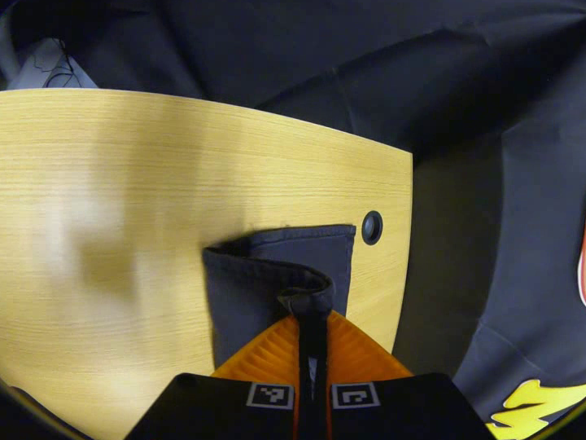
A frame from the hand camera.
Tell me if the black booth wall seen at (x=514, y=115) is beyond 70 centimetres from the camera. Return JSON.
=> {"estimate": false}
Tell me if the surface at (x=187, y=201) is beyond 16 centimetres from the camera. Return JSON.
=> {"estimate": true}
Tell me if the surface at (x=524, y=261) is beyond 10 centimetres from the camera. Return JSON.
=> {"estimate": true}
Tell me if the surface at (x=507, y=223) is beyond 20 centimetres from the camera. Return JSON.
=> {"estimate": true}
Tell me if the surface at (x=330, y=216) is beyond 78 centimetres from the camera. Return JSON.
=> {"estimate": false}
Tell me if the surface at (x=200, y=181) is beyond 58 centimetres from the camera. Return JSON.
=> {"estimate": false}
